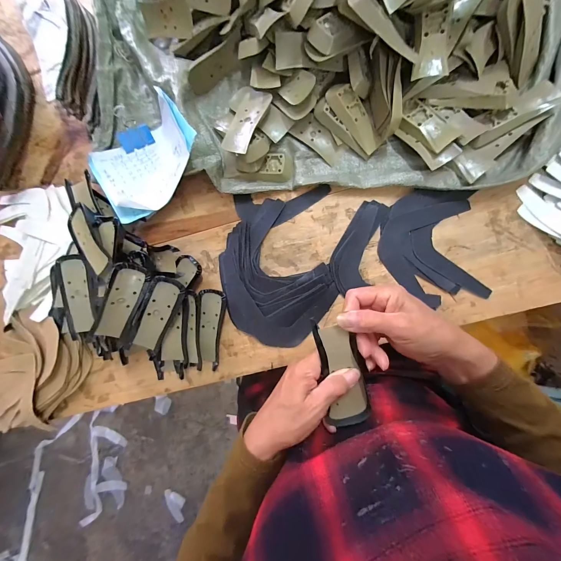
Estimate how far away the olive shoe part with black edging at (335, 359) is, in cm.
28.4
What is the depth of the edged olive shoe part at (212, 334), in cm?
39.1
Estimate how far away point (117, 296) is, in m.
0.333
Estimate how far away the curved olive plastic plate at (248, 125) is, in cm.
38.7
